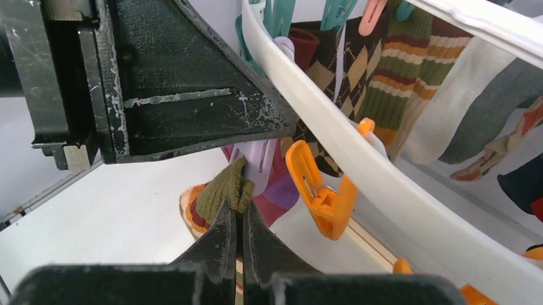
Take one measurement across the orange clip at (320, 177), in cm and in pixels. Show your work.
Real size: about 4.4 cm
Endpoints: (301, 140), (346, 225)
Apparent size = sqrt((346 - 301)^2 + (225 - 140)^2) = 96 px
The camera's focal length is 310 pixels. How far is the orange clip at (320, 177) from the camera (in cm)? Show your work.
Depth = focal length * real size / apparent size = 310 * 4.4 / 96 = 14.2 cm
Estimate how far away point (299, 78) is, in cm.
12.4
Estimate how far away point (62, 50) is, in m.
0.091
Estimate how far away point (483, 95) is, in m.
0.400
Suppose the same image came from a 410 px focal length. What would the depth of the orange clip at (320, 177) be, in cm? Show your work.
Depth = focal length * real size / apparent size = 410 * 4.4 / 96 = 18.8 cm
